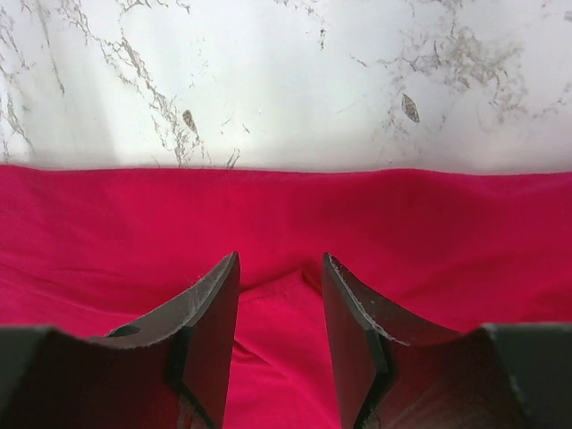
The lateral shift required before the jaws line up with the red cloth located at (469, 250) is 0.079 m to the right.
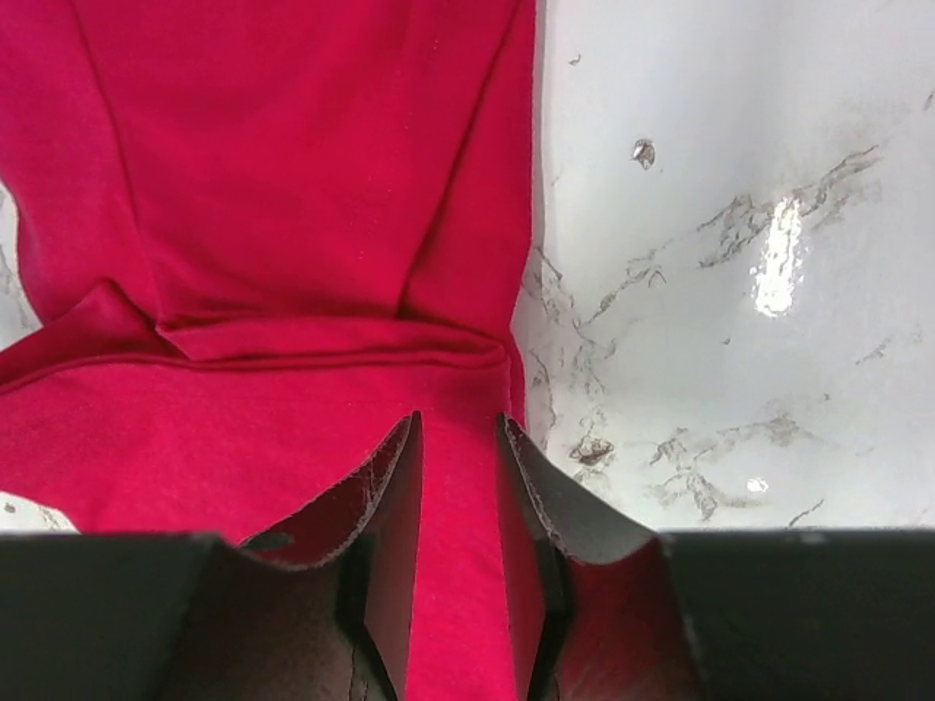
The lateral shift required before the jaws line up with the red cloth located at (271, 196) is 0.055 m to the left.
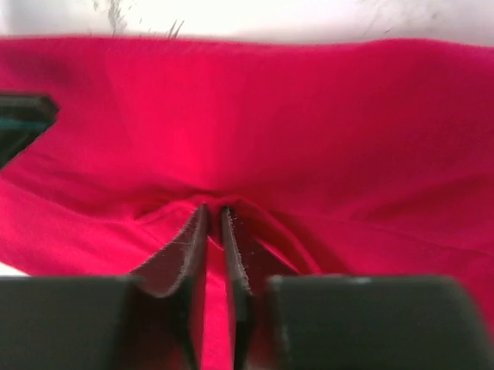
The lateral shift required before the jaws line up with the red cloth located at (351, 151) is 0.051 m to the right.
